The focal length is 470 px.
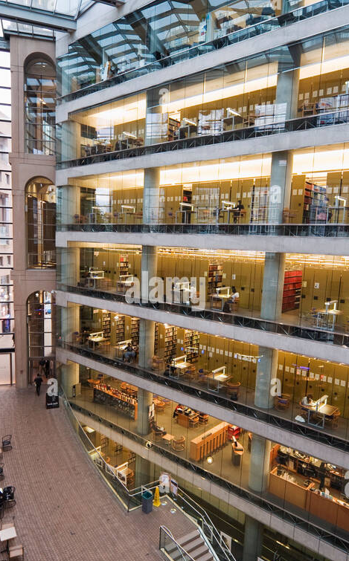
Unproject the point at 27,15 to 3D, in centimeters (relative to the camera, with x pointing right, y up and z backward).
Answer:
(-649, 1156, -2176)

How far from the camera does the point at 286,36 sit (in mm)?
14004

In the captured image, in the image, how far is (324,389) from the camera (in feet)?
46.7

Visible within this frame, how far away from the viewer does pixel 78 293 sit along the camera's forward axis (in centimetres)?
2242

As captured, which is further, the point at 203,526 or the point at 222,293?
the point at 222,293

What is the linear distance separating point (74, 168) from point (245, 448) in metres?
15.0

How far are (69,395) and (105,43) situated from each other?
16.5m

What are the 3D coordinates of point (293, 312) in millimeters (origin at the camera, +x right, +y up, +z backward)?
(3842, -1085, -15150)

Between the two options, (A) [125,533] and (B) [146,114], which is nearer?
(A) [125,533]

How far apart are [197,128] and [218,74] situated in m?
1.79

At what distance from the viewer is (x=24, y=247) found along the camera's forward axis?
2439 cm

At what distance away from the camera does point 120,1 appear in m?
20.1

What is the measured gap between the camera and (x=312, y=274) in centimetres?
1506

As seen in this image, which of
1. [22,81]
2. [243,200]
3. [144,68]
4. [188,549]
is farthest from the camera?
[22,81]

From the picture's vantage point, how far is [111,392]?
2066cm

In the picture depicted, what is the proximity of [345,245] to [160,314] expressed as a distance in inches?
298

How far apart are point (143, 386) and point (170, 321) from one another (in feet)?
10.3

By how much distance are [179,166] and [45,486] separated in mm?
12483

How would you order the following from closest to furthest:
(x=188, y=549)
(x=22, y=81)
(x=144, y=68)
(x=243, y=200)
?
(x=188, y=549)
(x=243, y=200)
(x=144, y=68)
(x=22, y=81)

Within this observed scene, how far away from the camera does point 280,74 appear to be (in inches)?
568

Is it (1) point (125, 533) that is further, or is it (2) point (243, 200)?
(2) point (243, 200)

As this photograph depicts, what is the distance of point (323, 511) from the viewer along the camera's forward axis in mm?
12837

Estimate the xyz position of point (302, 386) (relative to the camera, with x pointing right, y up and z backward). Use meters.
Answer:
(4.12, -3.46, -14.85)
